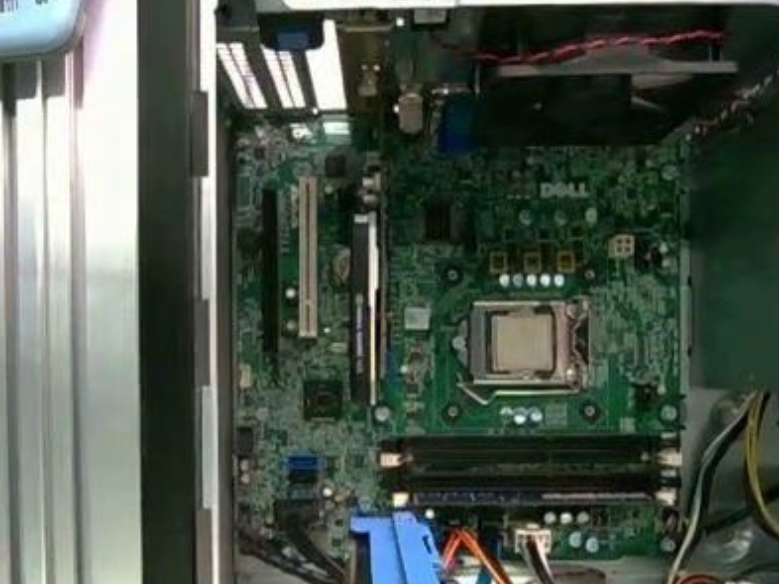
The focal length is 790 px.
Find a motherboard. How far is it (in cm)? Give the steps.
Position in the image: (458, 315)
Edges: (235, 331), (681, 348)
Size in pixels = √((681 - 235)² + (348 - 331)²) = 446 px
Actual size ≈ 24.4 cm
Distance = focal length · actual size / size in pixels = 790 · 24.4 / 446 = 43.2 cm
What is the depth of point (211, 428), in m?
0.283
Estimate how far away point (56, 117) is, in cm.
45.1
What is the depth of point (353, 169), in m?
0.430
